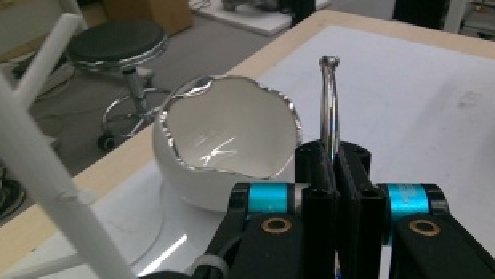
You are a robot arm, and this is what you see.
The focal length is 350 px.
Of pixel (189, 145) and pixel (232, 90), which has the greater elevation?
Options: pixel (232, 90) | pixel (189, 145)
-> pixel (232, 90)
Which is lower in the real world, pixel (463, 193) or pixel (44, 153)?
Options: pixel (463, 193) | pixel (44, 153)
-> pixel (463, 193)
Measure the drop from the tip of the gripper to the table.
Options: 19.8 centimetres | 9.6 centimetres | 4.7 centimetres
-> 19.8 centimetres
